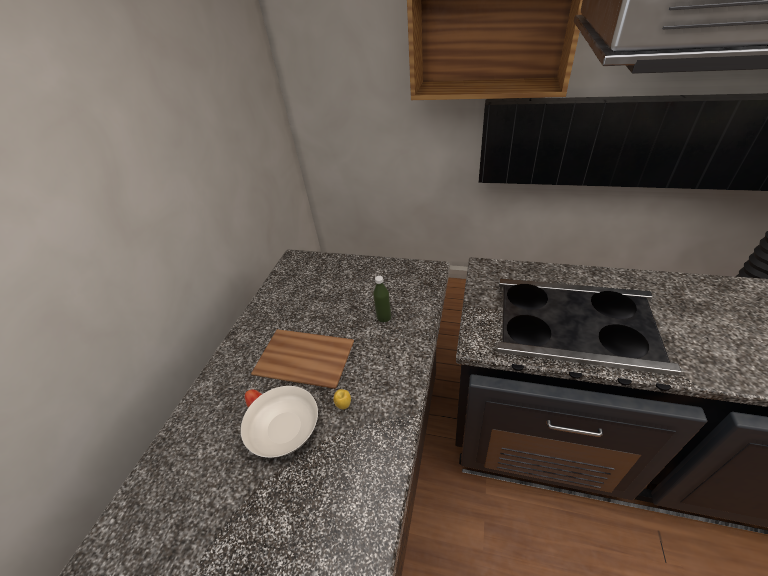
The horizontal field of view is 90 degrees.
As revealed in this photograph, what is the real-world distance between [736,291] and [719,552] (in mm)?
1181

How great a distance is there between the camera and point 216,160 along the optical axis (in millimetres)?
2057

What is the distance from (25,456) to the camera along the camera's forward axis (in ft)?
4.229

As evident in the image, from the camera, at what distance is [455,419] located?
90.50 inches

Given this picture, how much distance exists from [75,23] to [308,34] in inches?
53.23

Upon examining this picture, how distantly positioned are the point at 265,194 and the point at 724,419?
2568 millimetres

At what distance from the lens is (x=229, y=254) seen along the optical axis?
7.347 ft

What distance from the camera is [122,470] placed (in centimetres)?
166.6

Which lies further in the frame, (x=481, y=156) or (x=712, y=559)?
(x=481, y=156)

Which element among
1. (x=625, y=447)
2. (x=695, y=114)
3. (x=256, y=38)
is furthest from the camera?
(x=256, y=38)

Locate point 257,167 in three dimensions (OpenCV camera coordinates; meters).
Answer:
(-0.806, -0.768, 2.429)

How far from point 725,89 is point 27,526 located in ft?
12.024

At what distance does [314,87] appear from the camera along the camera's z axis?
2545 millimetres

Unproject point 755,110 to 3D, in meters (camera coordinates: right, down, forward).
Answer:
(1.845, -0.882, 1.894)

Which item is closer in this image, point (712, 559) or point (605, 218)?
point (712, 559)

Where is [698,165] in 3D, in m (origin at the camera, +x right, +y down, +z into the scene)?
(1.747, -0.680, 2.117)

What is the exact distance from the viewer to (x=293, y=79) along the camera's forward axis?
2.542 meters

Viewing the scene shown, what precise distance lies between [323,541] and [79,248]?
131.8 centimetres

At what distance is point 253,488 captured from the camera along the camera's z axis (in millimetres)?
1190

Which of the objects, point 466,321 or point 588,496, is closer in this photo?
point 466,321

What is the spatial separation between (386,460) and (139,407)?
4.009ft

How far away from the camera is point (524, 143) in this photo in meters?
2.257

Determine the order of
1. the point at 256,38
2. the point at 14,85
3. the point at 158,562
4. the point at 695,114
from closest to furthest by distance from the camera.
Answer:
the point at 158,562
the point at 14,85
the point at 695,114
the point at 256,38
